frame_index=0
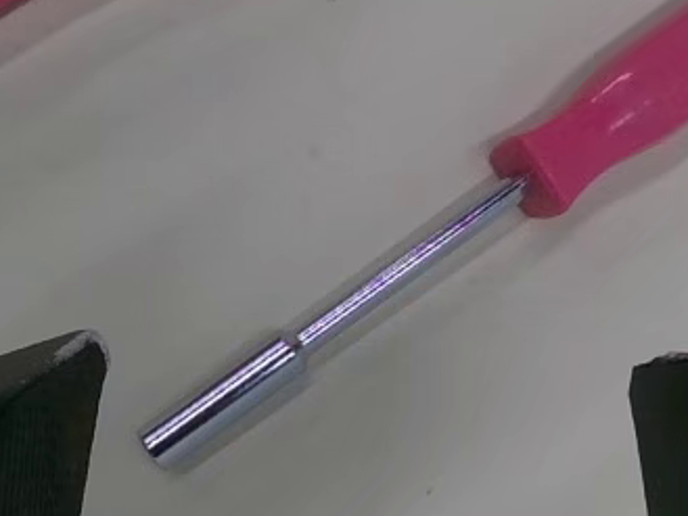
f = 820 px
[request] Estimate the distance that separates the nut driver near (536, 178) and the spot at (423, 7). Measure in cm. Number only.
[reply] 4.2
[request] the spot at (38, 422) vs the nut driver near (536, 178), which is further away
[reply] nut driver near (536, 178)
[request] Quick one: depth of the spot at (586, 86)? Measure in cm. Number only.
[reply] 16.3
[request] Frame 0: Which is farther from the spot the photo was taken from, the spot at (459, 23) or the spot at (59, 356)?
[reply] spot at (459, 23)
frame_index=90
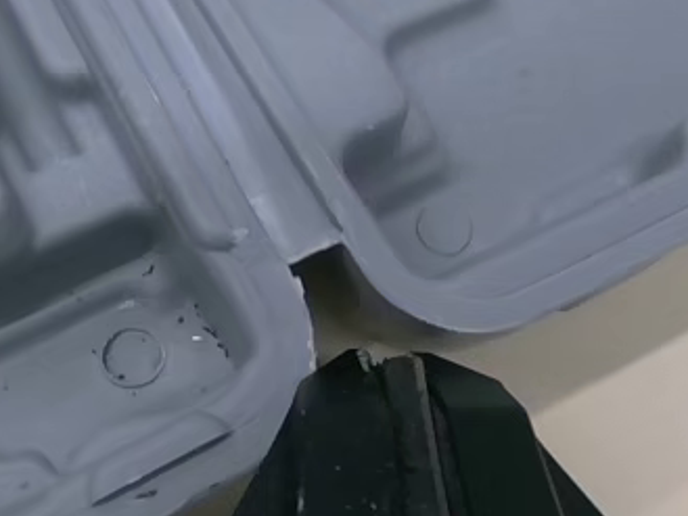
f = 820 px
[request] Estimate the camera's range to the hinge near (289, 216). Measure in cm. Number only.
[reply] 10.0
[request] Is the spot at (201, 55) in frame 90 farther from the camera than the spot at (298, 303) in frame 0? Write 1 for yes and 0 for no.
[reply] 0
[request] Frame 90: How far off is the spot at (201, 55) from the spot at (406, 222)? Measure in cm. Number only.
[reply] 3.8
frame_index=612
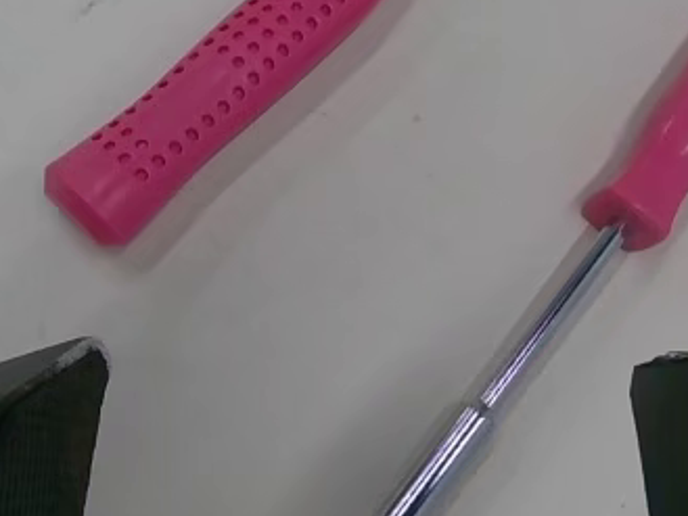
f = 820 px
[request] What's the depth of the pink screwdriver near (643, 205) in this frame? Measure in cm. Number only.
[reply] 18.3
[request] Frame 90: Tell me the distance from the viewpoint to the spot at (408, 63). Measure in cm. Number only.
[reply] 13.4
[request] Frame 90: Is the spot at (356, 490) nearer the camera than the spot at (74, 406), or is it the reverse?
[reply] spot at (356, 490)
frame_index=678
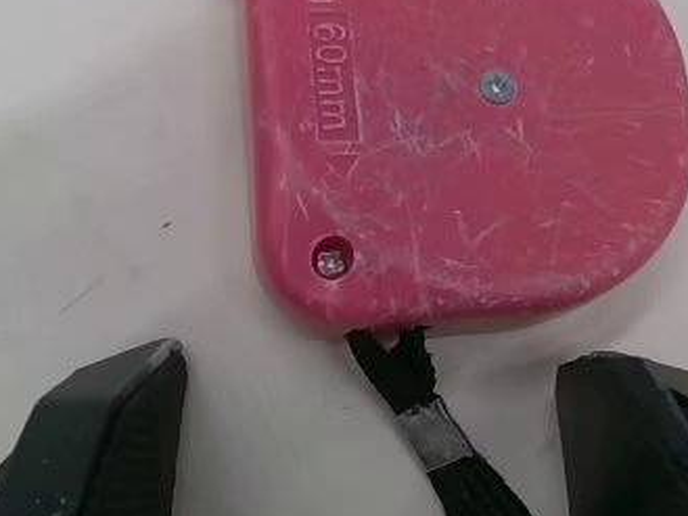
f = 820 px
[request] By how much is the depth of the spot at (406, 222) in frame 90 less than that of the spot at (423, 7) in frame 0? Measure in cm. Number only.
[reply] 4.6
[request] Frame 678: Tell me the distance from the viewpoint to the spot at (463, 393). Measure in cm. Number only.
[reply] 10.1
